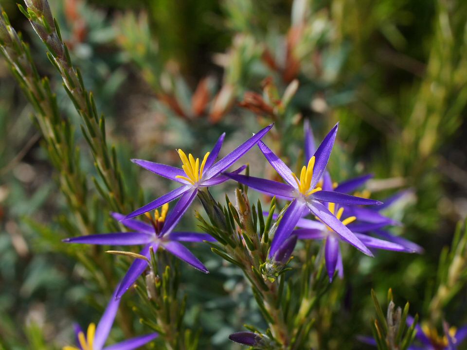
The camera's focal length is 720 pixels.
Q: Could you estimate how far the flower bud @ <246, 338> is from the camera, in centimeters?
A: 14 centimeters
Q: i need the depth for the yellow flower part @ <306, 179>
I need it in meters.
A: 0.14 meters
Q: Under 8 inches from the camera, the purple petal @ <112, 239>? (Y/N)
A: Y
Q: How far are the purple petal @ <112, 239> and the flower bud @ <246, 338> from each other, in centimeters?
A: 3 centimeters
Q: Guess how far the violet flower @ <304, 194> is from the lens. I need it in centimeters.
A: 14 centimeters
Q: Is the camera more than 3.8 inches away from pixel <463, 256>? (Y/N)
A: Y
